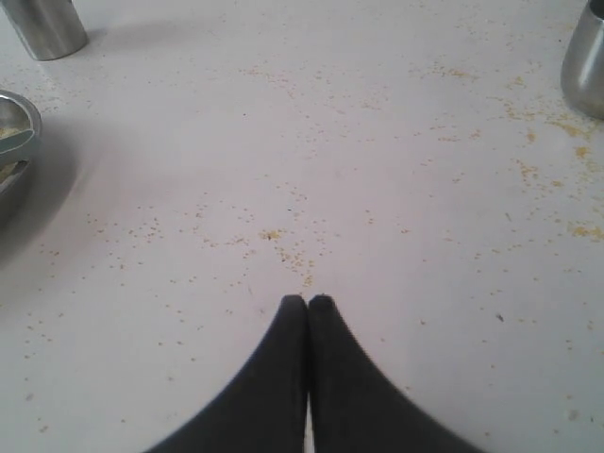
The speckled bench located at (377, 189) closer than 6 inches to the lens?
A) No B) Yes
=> A) No
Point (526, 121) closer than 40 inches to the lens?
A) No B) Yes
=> B) Yes
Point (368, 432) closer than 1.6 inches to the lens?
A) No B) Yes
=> A) No
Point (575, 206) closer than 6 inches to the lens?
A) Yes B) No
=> B) No
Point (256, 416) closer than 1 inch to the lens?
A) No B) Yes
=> A) No
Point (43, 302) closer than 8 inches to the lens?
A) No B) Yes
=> A) No
